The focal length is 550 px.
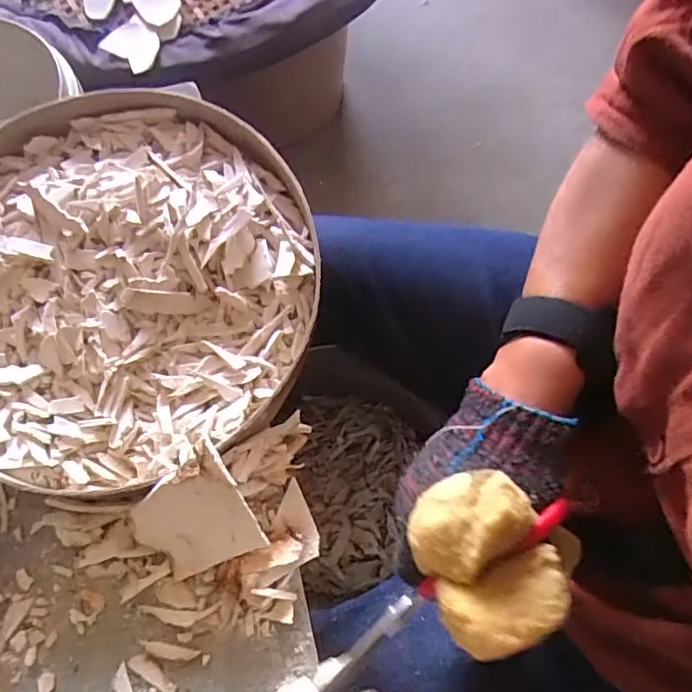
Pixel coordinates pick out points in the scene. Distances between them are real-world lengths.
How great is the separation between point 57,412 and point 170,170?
0.646 ft

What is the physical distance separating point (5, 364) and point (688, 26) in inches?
17.76

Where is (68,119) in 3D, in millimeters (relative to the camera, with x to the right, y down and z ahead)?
(-225, -183, 428)

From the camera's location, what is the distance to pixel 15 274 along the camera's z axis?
1.260 feet

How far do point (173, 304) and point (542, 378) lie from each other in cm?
24.4

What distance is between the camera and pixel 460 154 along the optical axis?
3.457 ft

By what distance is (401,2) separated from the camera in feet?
3.517

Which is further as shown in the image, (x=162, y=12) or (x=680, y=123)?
(x=162, y=12)

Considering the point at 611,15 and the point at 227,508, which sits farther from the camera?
the point at 611,15

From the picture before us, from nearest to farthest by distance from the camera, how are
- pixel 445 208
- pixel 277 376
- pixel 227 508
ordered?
pixel 227 508
pixel 277 376
pixel 445 208

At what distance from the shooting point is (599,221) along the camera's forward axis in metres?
0.308

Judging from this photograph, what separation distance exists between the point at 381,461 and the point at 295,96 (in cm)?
60.8

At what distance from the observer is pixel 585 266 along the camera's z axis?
30.8 centimetres

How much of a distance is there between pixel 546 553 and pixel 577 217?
17.8 centimetres

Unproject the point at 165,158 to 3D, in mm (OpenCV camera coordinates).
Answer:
(-145, -149, 427)

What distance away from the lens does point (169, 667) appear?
1.127 feet

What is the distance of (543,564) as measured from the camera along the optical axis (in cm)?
27.3

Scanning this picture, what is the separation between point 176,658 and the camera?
13.53 inches

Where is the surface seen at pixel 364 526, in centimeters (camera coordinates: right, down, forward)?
(2.1, 23.5, 72.3)

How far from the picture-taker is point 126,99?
425 mm

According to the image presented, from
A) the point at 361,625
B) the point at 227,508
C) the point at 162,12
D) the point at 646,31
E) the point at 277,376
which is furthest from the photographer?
the point at 162,12

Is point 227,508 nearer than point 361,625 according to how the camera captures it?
Yes
